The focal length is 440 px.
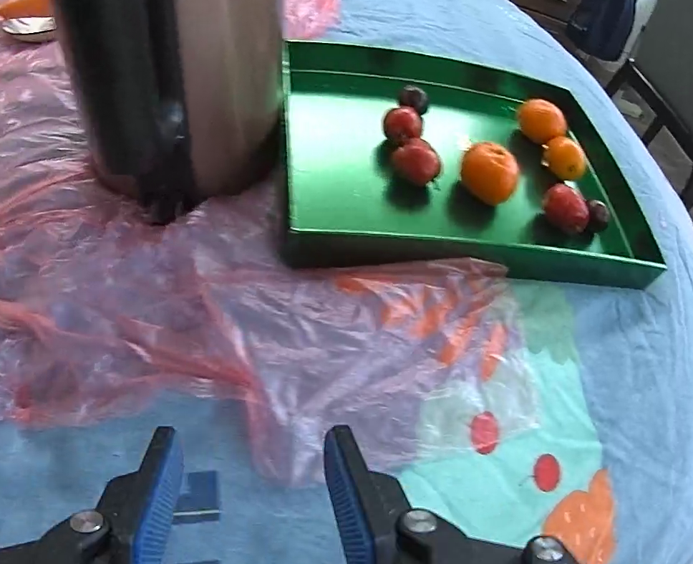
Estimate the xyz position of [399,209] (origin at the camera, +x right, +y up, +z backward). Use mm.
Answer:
(36, 48, -293)

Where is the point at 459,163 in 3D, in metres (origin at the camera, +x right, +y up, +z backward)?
(0.091, 0.092, -0.332)

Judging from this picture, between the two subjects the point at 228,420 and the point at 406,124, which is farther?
the point at 406,124

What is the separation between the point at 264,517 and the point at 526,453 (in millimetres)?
148

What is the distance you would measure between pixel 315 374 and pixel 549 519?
0.160 m

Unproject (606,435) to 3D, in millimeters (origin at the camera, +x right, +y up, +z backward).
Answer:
(171, -89, -233)

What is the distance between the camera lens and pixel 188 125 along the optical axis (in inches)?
8.68

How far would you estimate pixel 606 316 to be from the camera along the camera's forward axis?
0.281 meters

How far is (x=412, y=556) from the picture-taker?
0.070 metres

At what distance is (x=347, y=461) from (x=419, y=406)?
12.9 centimetres

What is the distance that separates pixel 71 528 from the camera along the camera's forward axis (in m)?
0.059

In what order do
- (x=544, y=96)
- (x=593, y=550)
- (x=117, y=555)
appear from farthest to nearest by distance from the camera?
(x=544, y=96) > (x=593, y=550) > (x=117, y=555)

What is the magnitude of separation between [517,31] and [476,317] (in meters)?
0.507

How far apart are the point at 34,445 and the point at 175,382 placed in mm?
87

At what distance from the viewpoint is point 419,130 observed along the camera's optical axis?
31.3 cm

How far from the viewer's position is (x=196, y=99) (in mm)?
210

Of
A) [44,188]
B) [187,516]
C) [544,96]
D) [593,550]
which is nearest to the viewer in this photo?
[187,516]

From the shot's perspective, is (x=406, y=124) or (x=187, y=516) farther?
(x=406, y=124)

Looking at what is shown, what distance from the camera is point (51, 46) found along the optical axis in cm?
33.5

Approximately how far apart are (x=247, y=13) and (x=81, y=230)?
162 mm

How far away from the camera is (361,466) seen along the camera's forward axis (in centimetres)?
9.5

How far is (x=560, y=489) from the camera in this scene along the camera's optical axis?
8.44 inches

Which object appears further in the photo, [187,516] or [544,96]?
[544,96]
